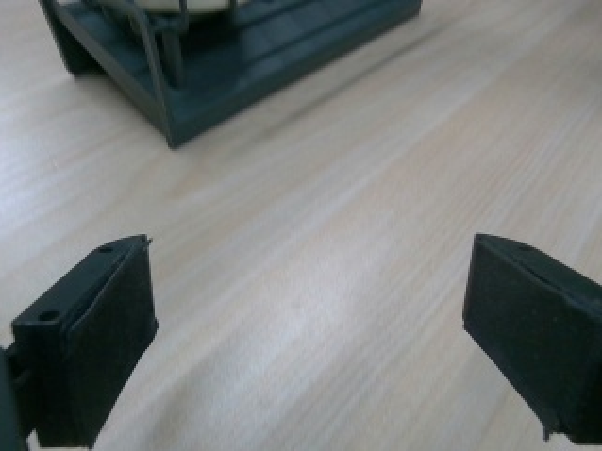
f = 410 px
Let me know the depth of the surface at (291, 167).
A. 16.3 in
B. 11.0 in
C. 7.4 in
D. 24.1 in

C

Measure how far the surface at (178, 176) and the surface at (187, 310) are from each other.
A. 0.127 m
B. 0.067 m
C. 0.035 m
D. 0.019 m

B

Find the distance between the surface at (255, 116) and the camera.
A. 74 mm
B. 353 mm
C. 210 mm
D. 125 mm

C

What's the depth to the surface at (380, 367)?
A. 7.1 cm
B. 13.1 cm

B

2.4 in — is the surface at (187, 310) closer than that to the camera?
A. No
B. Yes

A

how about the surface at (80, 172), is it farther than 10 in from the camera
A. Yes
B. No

B

